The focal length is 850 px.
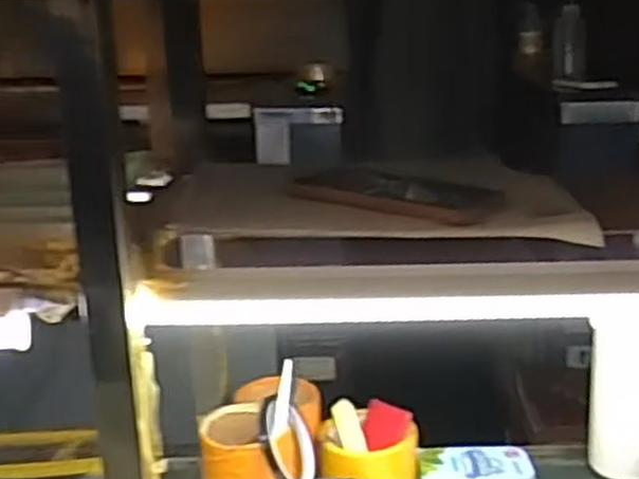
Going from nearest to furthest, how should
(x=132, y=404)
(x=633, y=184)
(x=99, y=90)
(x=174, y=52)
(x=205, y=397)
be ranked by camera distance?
(x=99, y=90) → (x=132, y=404) → (x=174, y=52) → (x=205, y=397) → (x=633, y=184)

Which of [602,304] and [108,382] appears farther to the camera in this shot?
[602,304]

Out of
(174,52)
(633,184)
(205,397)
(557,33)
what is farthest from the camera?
(557,33)

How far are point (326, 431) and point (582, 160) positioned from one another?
1296 mm

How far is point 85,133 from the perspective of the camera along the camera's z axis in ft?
1.768

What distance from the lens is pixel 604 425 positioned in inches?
33.21

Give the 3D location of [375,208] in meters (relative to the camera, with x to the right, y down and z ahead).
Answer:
(0.042, -0.023, 0.640)

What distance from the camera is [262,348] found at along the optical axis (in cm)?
194.8

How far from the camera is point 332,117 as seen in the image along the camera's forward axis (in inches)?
67.31

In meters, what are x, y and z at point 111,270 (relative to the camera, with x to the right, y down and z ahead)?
(-0.133, 0.020, 0.554)

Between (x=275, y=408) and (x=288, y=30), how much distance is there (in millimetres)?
1871

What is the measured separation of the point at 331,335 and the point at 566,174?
2.244 feet

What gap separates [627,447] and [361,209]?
40.0 cm

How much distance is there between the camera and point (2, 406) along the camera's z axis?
141.1cm

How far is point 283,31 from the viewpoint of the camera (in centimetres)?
248.5

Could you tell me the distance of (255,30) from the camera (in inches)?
98.82

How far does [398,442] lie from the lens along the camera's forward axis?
833 millimetres

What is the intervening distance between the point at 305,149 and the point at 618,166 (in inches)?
28.19

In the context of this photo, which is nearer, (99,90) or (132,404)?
(99,90)

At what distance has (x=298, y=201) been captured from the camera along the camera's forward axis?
67.0cm

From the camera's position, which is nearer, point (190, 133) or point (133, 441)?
point (133, 441)

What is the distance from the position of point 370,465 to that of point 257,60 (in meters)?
1.881

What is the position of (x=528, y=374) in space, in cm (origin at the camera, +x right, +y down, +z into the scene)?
(40.7, 26.4, 162.9)
